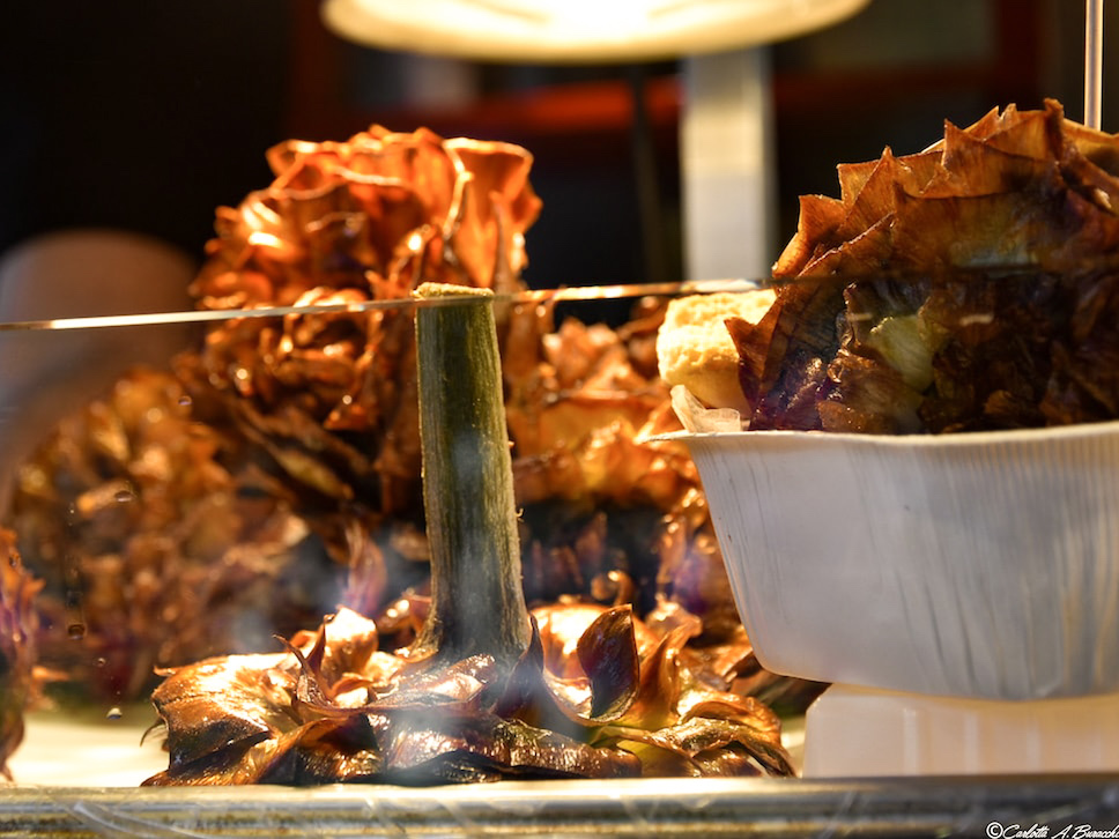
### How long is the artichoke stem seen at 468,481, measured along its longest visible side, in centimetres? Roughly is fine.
8 cm

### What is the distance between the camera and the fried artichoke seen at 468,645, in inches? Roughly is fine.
17 in

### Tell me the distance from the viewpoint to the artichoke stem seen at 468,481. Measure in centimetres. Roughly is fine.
45 cm

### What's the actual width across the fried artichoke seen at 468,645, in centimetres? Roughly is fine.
13 cm

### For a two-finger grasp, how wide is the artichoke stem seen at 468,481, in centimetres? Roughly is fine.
2 cm

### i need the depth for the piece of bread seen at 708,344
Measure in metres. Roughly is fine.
0.44 m

